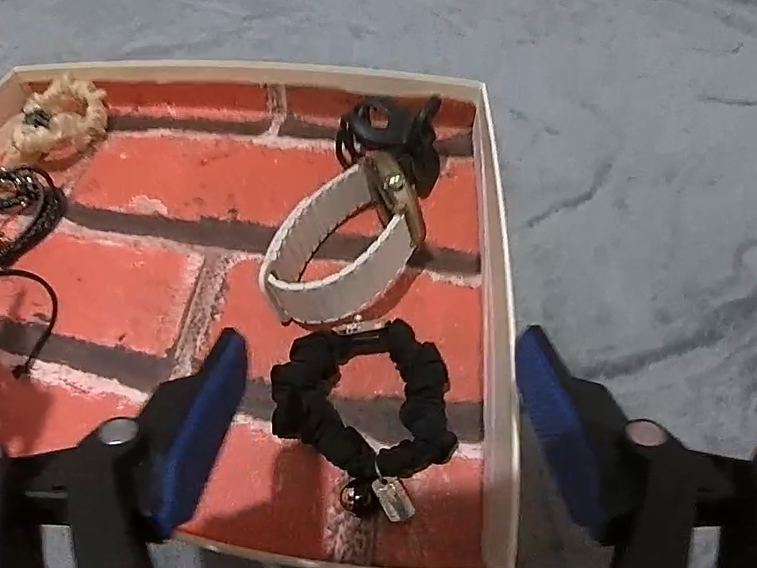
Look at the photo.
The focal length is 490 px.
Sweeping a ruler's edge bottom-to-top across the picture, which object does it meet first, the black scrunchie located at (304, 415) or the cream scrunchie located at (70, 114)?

the black scrunchie

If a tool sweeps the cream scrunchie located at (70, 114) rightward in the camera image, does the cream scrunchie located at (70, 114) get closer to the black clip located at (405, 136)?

yes

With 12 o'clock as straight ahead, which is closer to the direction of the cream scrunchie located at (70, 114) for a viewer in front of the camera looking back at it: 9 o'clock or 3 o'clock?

3 o'clock

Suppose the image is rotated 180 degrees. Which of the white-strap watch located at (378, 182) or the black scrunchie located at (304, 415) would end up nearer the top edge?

the black scrunchie

